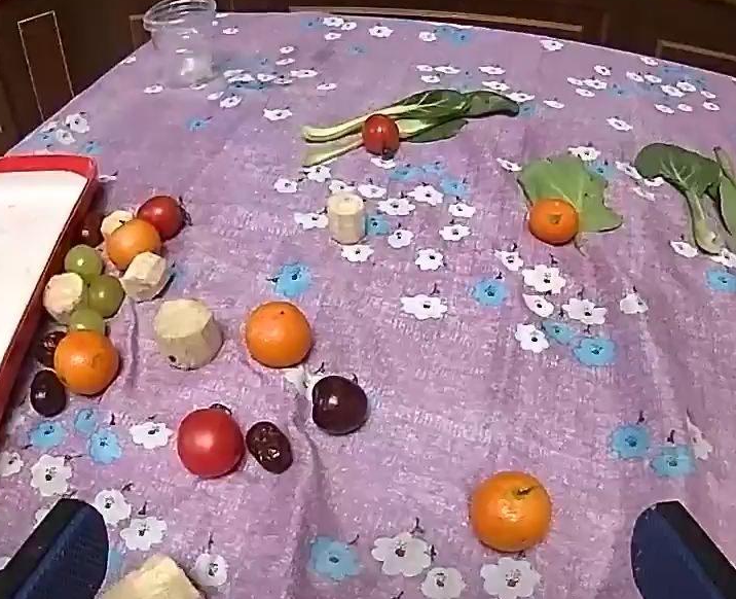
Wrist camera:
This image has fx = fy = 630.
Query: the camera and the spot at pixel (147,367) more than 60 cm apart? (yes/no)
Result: No.
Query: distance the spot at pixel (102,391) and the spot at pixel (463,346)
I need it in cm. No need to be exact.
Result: 21 cm.
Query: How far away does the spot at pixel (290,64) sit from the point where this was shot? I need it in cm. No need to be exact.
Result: 66 cm.
